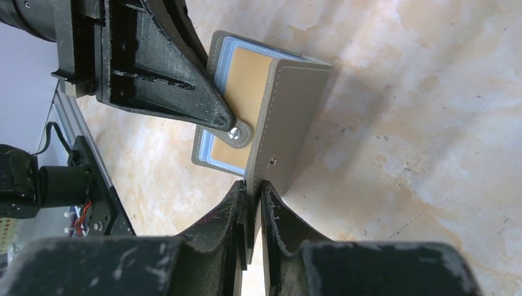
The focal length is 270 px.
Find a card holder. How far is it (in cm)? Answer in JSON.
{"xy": [271, 80], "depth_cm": 12.1}
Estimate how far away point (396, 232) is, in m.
0.157
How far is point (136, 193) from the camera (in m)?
0.351
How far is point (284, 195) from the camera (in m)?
0.206
